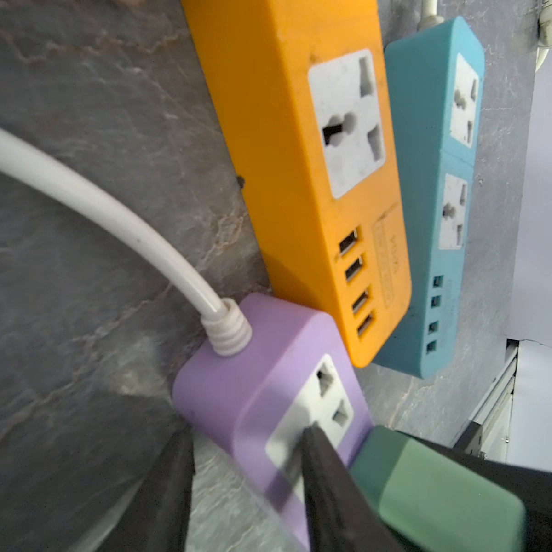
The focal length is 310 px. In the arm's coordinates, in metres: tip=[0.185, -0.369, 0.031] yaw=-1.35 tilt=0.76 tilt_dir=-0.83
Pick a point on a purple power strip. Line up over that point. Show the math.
Purple power strip: pixel (236, 393)
Going straight down, the gripper lands at: (237, 450)
Error right in the picture ≈ -0.007 m
Error up in the picture ≈ 0.021 m
Picture right, in the arm's axes = (cos(yaw), sin(yaw)) = (cos(-1.35), sin(-1.35)) = (0.219, -0.976)
Picture up, in the arm's axes = (-sin(yaw), cos(yaw)) = (0.976, 0.219)
Move = error right · picture right + error up · picture up = -0.007 · (0.219, -0.976) + 0.021 · (0.976, 0.219) = (0.019, 0.011) m
Goal = tip + move = (0.185, -0.369) + (0.019, 0.011) = (0.204, -0.358) m
Length of the move = √(0.019² + 0.011²) = 0.022 m
Lined up already (within 0.02 m)? 0.022 ≥ 0.02, so no
